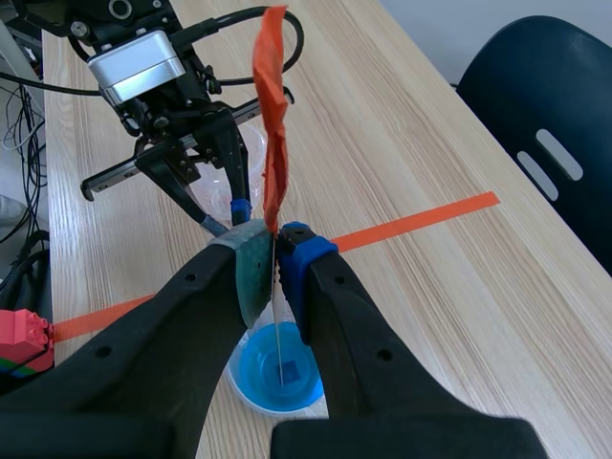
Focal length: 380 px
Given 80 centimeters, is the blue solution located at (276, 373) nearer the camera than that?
Yep
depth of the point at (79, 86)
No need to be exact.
56 centimeters
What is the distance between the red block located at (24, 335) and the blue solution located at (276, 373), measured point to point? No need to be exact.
23 centimeters
